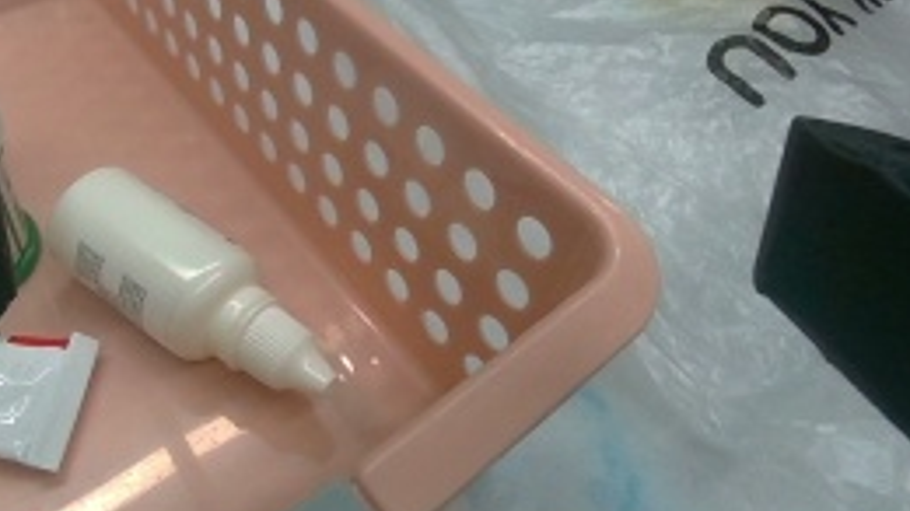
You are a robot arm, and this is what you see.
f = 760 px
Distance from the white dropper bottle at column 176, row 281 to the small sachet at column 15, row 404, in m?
My estimate is 0.047 m.
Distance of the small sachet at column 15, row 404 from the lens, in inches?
It's about 7.0 in away.
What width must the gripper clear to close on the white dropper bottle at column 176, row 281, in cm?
It measures about 3.0 cm.
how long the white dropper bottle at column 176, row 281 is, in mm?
around 83 mm
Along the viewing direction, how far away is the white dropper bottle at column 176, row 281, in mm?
Somewhere near 179 mm.
